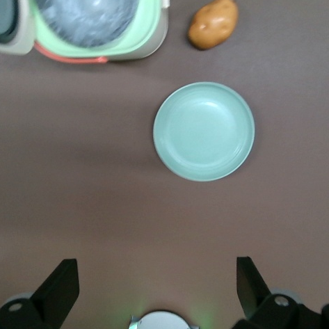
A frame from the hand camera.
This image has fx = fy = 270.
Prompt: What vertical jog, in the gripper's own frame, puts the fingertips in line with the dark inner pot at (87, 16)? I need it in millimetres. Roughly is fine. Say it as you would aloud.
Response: up: two hundred twenty millimetres

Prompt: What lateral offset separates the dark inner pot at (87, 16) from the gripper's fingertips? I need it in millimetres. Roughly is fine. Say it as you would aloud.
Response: left: one hundred eleven millimetres

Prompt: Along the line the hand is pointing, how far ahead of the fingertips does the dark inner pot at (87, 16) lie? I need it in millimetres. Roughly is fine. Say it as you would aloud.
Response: two hundred twenty-seven millimetres

